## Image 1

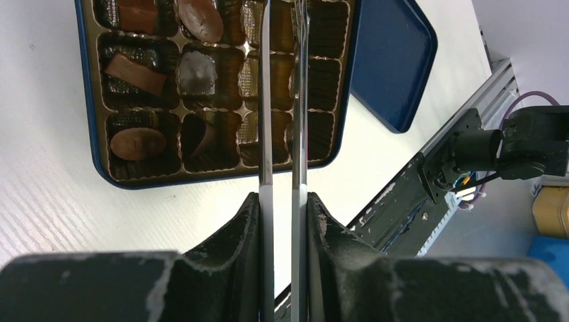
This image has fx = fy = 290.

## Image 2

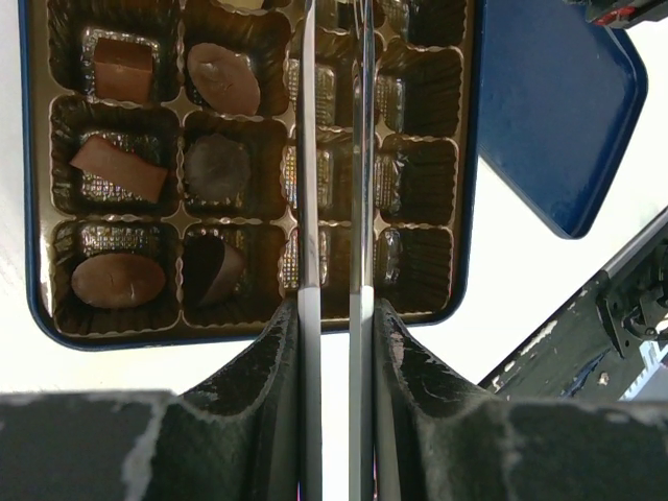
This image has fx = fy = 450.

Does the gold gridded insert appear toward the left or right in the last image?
left
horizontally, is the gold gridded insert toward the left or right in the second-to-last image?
left
